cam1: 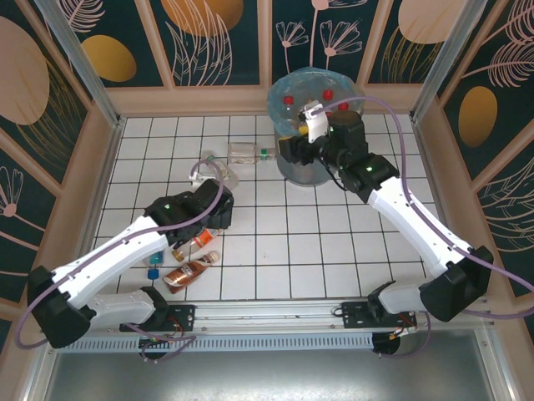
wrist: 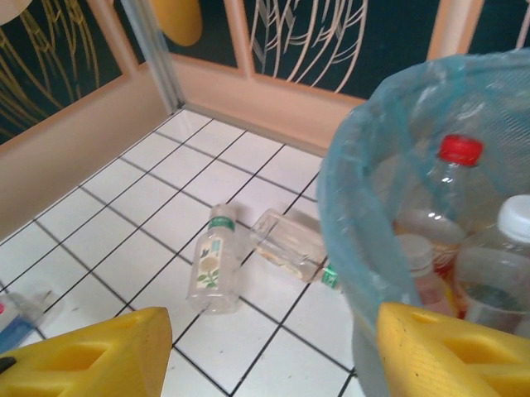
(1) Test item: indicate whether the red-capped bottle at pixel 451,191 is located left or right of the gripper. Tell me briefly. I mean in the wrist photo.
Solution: My answer: right.
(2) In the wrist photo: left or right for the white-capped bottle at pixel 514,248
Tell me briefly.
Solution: My answer: right.
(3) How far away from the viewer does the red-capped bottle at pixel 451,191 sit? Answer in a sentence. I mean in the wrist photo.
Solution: It's 292 mm away.
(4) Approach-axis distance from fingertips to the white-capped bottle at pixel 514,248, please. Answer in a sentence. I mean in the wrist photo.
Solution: The white-capped bottle at pixel 514,248 is 123 mm ahead.
